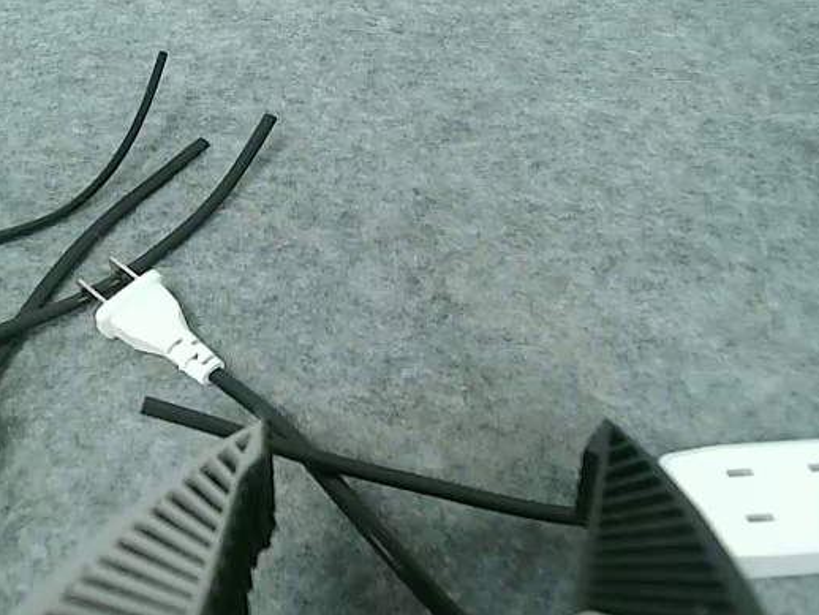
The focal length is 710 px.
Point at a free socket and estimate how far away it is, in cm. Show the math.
Position in the image: (764, 505)
Opposite edges: (755, 444), (763, 578)
Size in pixels = √((763 - 755)² + (578 - 444)²) = 134 px
Actual size ≈ 3.2 cm
Depth = focal length · actual size / size in pixels = 710 · 3.2 / 134 = 17.0 cm
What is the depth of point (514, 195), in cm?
26.4
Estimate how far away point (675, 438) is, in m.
0.205
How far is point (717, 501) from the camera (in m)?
0.175
